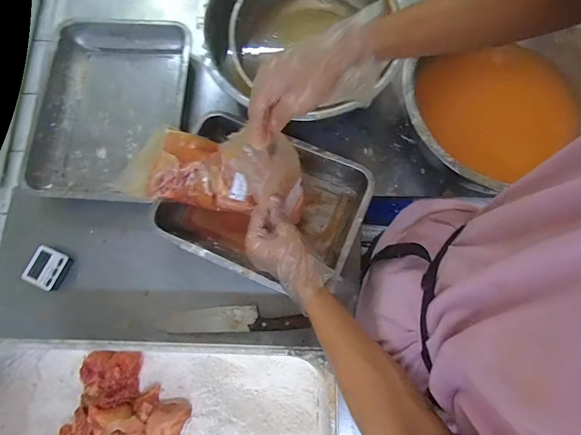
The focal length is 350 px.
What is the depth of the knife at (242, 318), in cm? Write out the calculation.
Edges: (159, 320), (305, 318)
Actual size across the line of sight ≈ 26.3 cm
Size in the image = sqrt((305 - 159)^2 + (320 - 318)^2) = 146 px
Depth = focal length * actual size / size in the image = 350 * 26.3 / 146 = 63.0 cm
